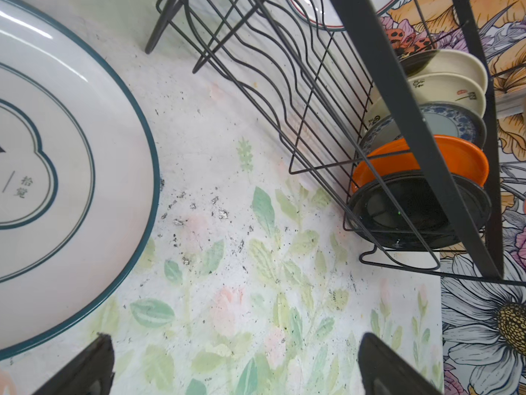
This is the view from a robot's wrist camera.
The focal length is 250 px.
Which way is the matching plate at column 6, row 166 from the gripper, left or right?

I'd say left.

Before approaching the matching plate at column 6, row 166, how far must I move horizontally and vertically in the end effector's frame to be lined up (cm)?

Shift 12.3 cm to the left and 4.6 cm up.

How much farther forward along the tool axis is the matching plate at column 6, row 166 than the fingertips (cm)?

7.0 cm more.

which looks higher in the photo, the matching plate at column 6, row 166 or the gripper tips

The matching plate at column 6, row 166 is higher in the photo.

